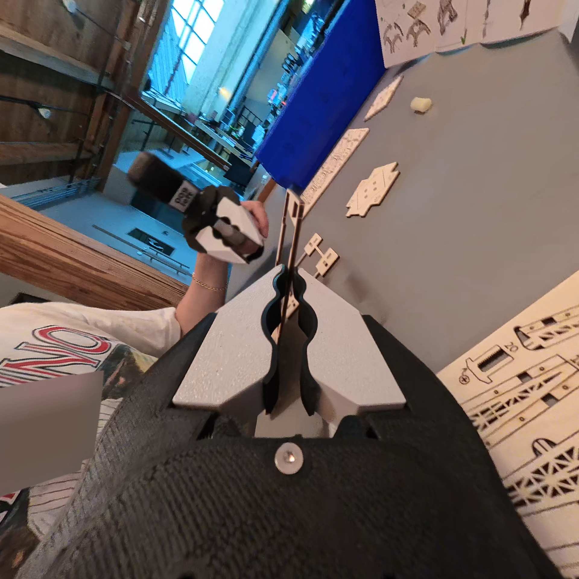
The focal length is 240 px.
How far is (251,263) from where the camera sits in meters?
0.53

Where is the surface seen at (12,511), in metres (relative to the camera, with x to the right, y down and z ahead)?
(-0.241, 0.193, 0.211)

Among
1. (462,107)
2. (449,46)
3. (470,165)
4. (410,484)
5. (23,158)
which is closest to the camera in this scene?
(410,484)

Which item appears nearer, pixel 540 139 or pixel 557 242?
pixel 557 242

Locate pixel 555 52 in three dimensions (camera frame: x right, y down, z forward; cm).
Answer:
(15.5, -13.8, 14.2)

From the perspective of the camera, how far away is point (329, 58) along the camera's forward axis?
37.0 cm

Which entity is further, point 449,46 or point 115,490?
point 449,46

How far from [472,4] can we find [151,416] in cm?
35.9

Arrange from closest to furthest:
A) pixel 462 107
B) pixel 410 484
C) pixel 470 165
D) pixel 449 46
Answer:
pixel 410 484 → pixel 470 165 → pixel 462 107 → pixel 449 46

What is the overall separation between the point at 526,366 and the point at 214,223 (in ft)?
1.09

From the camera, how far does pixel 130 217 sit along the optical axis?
471.2 centimetres

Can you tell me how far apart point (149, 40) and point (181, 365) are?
5.90m

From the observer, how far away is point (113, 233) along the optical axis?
4089 millimetres

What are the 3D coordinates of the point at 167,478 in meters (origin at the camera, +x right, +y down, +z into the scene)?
(-0.024, 0.036, 0.047)

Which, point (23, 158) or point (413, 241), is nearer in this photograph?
point (413, 241)

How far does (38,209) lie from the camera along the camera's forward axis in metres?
3.42

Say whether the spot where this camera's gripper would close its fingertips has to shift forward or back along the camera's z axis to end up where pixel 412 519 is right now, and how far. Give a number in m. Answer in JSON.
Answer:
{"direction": "back", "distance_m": 0.111}

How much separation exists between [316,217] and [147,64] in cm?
565.0

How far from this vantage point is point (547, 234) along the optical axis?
0.334 ft

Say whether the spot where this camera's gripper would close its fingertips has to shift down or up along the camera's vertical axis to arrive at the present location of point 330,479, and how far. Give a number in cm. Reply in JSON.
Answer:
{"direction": "down", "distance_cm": 5.1}

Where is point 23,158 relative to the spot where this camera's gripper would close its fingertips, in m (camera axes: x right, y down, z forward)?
(-3.432, -1.674, 2.977)

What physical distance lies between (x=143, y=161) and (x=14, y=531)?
0.36 meters

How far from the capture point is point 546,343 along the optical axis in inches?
3.33

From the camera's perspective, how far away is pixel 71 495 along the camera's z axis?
9.16 inches

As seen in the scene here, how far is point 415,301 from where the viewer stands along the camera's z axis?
140 mm

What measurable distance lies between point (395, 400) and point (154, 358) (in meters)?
0.42

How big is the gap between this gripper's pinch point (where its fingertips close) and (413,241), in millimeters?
86
